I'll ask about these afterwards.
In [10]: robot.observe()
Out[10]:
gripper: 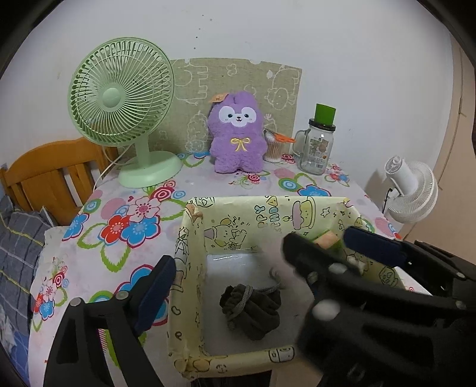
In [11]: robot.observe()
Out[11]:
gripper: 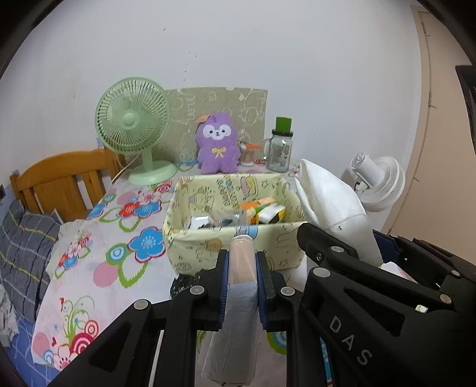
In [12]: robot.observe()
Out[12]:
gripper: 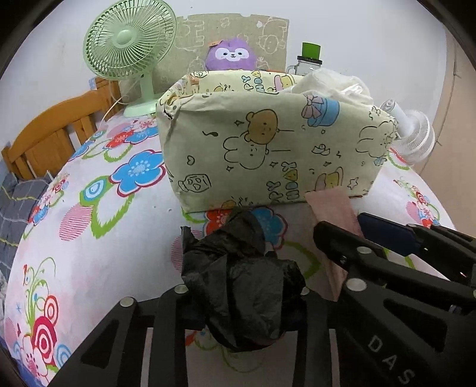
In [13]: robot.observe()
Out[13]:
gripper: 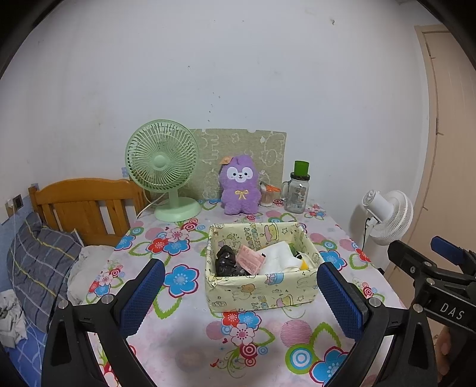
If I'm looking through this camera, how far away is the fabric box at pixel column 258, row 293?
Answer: 10.3 in.
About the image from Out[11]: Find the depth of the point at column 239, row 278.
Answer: 3.9 in.
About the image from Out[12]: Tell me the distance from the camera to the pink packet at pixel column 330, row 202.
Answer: 4.7 in.
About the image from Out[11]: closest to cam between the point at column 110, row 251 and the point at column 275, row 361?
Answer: The point at column 275, row 361.
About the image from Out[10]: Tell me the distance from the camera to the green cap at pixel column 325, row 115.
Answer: 14.5 in.
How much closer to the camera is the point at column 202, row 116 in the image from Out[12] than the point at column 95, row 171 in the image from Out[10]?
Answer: 15.7 in.
